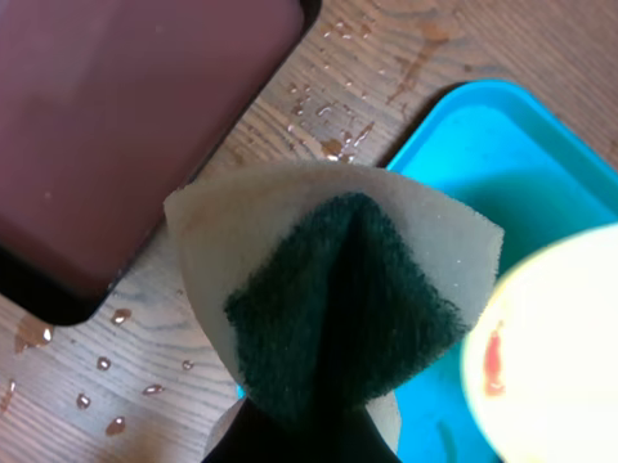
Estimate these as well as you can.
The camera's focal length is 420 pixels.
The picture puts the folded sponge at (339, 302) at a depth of 2.5 inches.
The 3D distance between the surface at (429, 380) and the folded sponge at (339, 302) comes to 11.8 inches.
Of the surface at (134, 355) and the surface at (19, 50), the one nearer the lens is the surface at (19, 50).
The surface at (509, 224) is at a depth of 12.4 inches.
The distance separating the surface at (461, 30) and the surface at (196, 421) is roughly 13.6 inches.
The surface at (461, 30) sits 11.4 inches from the camera.
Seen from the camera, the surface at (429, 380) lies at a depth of 12.9 inches.
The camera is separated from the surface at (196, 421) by 12.6 inches.
